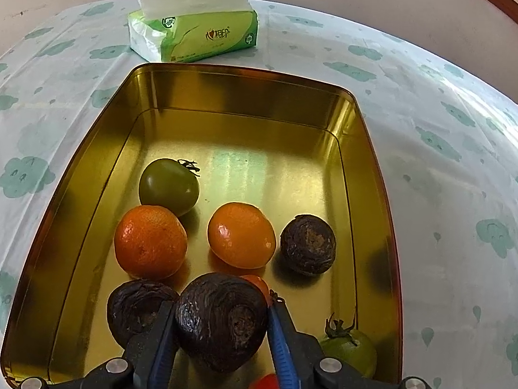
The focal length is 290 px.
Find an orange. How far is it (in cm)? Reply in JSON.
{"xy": [149, 236], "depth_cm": 14.4}
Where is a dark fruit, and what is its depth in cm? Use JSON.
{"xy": [221, 312], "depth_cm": 10.3}
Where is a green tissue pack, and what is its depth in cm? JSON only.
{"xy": [194, 21], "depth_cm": 24.9}
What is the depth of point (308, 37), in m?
0.356
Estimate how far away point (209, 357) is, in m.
0.098
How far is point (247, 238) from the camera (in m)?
0.154
